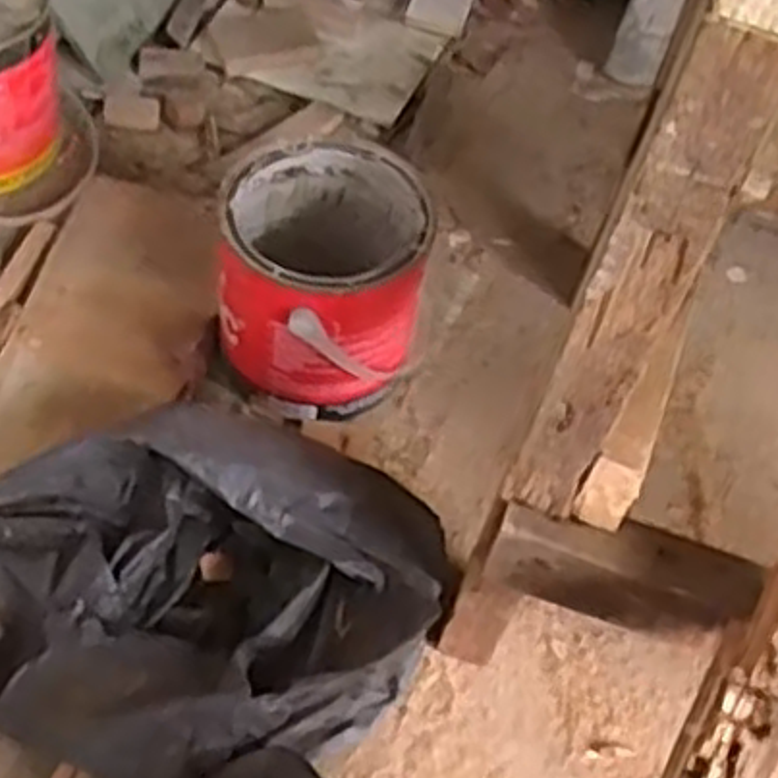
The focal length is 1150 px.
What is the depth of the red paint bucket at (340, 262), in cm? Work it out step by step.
Endpoints: (325, 138), (325, 420)
True size ≈ 21.1 cm
Apparent size = 420 − 138 = 282 px
Distance from the camera = focal length × true size ÷ apparent size = 1150 × 21.1 ÷ 282 = 86.0 cm
